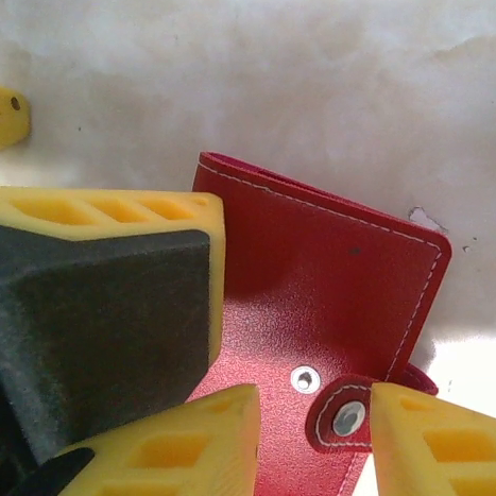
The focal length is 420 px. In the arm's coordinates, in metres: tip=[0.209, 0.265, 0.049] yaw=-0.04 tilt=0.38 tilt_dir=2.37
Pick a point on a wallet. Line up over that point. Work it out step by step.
Wallet: at (331, 278)
Going straight down, the gripper lands at: (340, 354)
Gap right in the picture ≈ -0.003 m
Gap up in the picture ≈ 0.022 m
Picture right, in the arm's axes = (cos(yaw), sin(yaw)) = (cos(-0.04), sin(-0.04)) = (0.999, -0.040)
Picture up, in the arm's axes = (-sin(yaw), cos(yaw)) = (0.040, 0.999)
Move = gap right × picture right + gap up × picture up = -0.003 × (0.999, -0.040) + 0.022 × (0.040, 0.999) = (-0.002, 0.022) m
Target = tip + move = (0.209, 0.265) + (-0.002, 0.022) = (0.207, 0.287) m
Length of the move = √((-0.002)² + 0.022²) = 0.022 m
Lined up before moving (within 0.02 m)? 0.022 ≥ 0.02, so no
